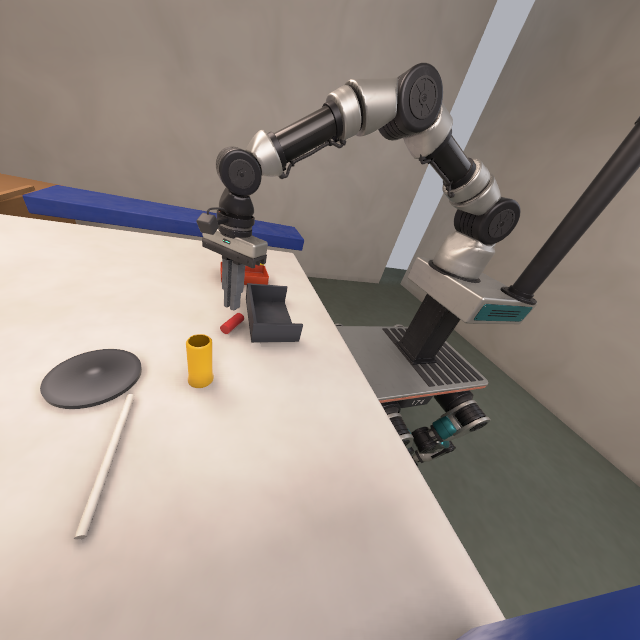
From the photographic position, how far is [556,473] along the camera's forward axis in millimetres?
1346

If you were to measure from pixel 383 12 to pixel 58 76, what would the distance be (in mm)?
2167

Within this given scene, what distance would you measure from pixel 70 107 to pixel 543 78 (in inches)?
135.20

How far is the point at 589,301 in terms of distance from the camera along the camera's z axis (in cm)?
161.8

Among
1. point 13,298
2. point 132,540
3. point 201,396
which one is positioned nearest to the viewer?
point 132,540

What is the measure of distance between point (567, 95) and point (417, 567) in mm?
2977

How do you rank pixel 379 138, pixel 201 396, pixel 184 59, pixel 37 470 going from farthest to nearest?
1. pixel 379 138
2. pixel 184 59
3. pixel 201 396
4. pixel 37 470

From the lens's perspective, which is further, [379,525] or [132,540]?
[379,525]

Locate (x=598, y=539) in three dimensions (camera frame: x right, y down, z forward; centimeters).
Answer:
(129.9, 102.4, 110.1)

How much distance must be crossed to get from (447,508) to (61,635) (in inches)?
50.75

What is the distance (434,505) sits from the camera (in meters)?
0.365

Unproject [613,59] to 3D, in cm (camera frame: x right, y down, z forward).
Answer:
(191.3, -169.7, 153.8)

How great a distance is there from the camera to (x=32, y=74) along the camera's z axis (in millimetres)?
1392

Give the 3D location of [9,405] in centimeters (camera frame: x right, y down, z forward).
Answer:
(-44.2, 12.2, 33.6)

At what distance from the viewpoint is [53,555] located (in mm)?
238

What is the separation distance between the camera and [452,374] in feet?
2.866

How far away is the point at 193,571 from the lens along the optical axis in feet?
0.827

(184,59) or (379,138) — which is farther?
(379,138)

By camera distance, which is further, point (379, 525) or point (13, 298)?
point (13, 298)

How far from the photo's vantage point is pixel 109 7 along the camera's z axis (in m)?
1.339

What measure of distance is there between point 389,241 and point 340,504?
2865 mm

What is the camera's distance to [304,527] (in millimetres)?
305

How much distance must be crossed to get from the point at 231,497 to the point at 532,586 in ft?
4.403
